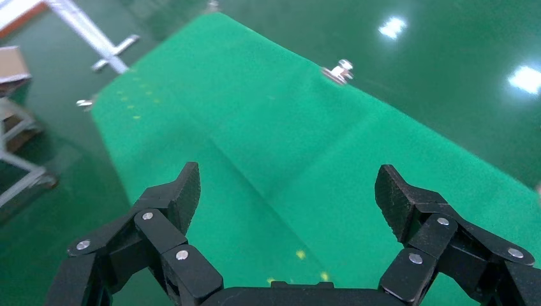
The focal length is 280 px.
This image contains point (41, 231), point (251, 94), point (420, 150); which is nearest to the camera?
point (420, 150)

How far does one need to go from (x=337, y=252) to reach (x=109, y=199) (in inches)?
67.18

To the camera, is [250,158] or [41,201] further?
[41,201]

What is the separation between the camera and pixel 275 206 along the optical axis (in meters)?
0.591

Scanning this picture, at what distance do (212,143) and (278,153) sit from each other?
19.5cm

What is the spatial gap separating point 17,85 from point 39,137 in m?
1.187

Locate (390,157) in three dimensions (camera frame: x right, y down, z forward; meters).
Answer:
(0.227, 0.002, 0.536)

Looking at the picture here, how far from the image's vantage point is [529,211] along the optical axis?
420 mm

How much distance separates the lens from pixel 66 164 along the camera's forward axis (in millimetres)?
2083

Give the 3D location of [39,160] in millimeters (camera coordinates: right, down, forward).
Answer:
(-1894, 39, 2238)

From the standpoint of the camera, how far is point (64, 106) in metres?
2.502

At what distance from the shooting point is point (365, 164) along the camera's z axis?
550 millimetres

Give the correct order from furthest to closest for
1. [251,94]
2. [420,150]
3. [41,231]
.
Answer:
[41,231] → [251,94] → [420,150]

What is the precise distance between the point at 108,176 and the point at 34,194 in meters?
0.713

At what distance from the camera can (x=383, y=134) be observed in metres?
0.563

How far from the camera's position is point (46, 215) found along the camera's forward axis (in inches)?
74.57

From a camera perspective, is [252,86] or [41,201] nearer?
[252,86]

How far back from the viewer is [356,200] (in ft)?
1.726

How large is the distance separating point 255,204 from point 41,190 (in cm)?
220.3

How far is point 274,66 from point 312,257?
1.718 feet

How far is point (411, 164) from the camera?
51.5cm

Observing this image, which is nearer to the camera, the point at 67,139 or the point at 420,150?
the point at 420,150

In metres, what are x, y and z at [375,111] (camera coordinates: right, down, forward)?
(0.220, -0.095, 0.594)
